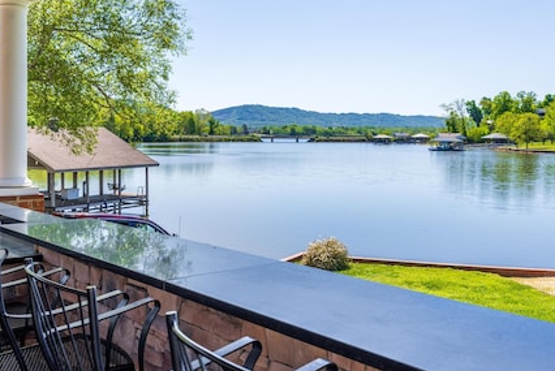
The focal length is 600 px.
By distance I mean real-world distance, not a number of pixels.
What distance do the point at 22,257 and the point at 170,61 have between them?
11.7m

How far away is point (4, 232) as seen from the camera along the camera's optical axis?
3.31 metres

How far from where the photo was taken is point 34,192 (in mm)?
5417

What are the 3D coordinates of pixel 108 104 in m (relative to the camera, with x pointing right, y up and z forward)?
(-4.00, 1.91, 13.91)

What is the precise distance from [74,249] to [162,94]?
39.5ft

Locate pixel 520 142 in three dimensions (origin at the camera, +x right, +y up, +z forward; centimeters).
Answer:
(2724, 491, 6920)

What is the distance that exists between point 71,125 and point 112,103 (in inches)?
44.0

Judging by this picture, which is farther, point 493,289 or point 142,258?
point 493,289

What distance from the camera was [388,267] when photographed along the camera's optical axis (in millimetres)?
15425

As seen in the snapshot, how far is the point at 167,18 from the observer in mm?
13850

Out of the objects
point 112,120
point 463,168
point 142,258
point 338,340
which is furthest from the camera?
point 463,168

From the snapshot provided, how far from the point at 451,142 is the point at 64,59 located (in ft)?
238

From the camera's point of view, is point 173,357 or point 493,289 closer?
point 173,357

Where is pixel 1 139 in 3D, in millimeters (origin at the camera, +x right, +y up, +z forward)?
(-2453, 403, 5184)

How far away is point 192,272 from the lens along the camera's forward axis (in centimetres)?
211

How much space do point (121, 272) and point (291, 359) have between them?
0.86 meters

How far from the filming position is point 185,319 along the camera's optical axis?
2.03 metres

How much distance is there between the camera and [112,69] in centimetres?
1366

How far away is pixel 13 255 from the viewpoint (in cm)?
301

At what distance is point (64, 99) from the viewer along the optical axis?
1322 cm

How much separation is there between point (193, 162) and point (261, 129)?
957cm

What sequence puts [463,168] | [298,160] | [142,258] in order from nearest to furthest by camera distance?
[142,258] → [463,168] → [298,160]

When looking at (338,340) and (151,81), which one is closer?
(338,340)
